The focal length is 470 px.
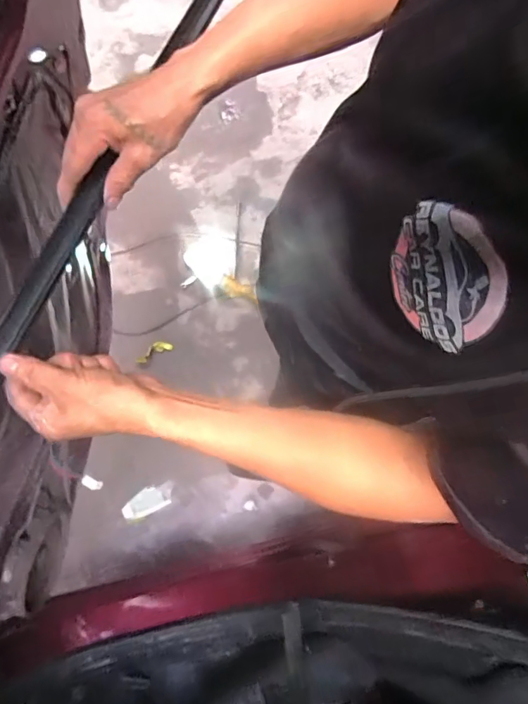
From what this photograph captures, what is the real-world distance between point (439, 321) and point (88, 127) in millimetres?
328

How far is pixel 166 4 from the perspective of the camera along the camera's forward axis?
1.69 m

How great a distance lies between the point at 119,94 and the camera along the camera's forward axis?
400 millimetres

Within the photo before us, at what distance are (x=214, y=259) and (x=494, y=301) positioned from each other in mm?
1316

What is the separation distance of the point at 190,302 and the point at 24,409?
1073mm

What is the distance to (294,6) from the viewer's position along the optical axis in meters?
0.39

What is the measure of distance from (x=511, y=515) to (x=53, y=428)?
1.158 feet

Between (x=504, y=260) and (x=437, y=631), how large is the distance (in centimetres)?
60.6

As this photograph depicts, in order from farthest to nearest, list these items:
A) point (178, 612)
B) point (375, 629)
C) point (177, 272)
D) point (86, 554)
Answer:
1. point (177, 272)
2. point (86, 554)
3. point (178, 612)
4. point (375, 629)

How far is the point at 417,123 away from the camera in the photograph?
0.27 m

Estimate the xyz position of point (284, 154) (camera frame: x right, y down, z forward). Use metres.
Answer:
(0.068, -0.656, 1.556)

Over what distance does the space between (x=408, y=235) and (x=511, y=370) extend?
94 millimetres

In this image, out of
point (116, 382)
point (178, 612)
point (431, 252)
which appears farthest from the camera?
point (178, 612)

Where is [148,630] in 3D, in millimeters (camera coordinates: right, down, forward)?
(-233, 562, 945)

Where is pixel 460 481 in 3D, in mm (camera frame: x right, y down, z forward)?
(135, 89, 323)

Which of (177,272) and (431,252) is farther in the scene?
(177,272)

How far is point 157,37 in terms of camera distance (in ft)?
5.42

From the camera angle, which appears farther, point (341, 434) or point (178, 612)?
point (178, 612)

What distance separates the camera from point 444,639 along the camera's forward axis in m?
0.63

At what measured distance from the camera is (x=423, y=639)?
2.185 feet

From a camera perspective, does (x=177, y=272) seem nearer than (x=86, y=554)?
No

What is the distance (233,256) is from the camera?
4.934 ft

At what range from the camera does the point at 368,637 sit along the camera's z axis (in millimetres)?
770
